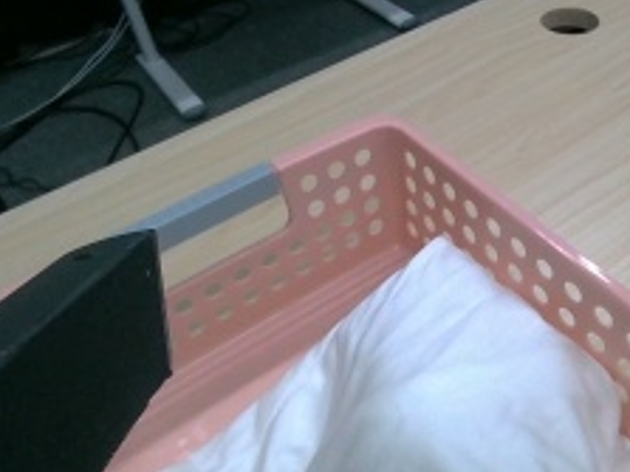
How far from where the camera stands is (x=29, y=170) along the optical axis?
1718mm

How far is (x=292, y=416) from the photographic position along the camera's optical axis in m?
0.24

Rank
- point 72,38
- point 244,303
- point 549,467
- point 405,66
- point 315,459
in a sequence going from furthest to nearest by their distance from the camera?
point 72,38 > point 405,66 > point 244,303 > point 315,459 > point 549,467

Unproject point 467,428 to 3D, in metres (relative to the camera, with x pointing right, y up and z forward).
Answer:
(0.048, -0.060, 0.189)

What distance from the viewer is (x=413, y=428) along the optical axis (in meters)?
0.20

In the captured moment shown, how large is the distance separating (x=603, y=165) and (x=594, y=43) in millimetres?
156

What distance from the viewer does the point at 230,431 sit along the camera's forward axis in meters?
0.26

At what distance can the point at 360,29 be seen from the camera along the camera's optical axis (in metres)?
1.97

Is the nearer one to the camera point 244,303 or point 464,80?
point 244,303

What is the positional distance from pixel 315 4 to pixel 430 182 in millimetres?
2031

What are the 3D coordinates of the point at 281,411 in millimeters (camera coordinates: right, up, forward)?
(-12, -68, 244)

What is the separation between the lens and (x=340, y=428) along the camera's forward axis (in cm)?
21.8

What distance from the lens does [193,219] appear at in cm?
27.5

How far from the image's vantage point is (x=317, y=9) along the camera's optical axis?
6.933ft

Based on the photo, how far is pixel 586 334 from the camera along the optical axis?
227 mm

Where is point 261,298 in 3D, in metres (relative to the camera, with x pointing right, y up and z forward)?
(-0.025, -0.031, 0.314)

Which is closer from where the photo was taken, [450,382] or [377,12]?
[450,382]

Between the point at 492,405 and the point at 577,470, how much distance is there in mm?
33

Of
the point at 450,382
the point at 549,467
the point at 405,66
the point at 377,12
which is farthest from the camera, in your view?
the point at 377,12

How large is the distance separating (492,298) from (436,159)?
7.3 centimetres

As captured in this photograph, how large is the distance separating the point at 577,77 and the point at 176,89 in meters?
1.53

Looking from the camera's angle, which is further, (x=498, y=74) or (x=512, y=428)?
(x=498, y=74)

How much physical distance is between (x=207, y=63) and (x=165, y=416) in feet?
5.90
